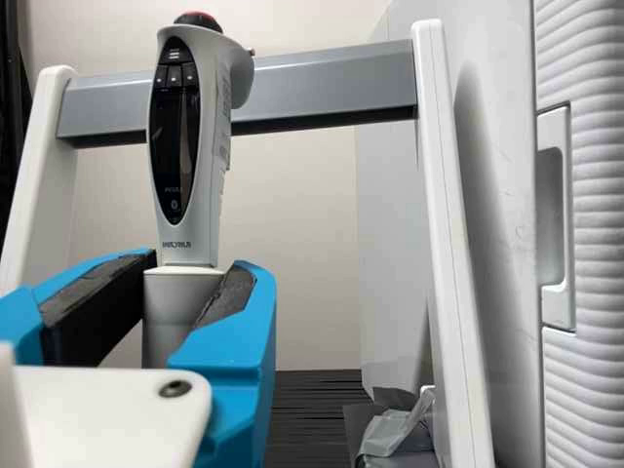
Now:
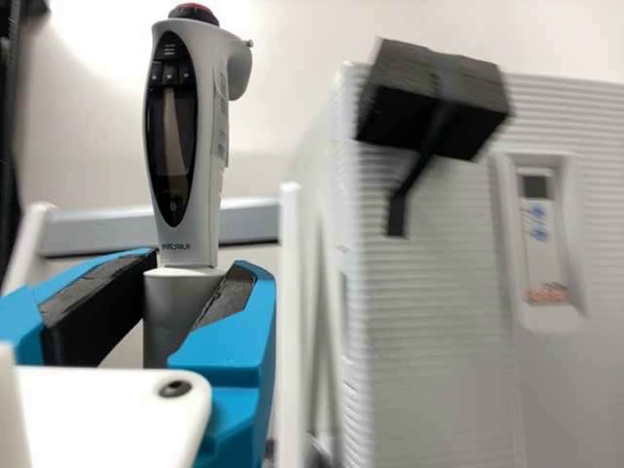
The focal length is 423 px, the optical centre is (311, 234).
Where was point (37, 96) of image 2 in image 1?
out of view
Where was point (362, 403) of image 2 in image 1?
[600, 353]
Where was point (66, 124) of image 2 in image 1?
[78, 22]
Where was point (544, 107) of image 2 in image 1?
out of view
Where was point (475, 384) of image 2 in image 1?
out of view
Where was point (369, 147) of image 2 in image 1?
out of view
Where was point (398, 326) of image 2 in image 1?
out of view
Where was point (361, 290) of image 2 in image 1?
[605, 169]
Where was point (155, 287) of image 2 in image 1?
moved
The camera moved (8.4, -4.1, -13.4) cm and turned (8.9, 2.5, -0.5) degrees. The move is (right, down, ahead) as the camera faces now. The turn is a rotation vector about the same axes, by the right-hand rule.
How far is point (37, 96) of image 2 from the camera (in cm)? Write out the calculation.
Same point in image 1: out of view, so can't triangulate
Estimated depth ≈ 125.1 cm
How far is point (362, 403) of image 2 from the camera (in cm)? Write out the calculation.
Same point in image 1: (600, 353)
Lens distortion: too large to triangulate
Estimated depth ≈ 32.5 cm
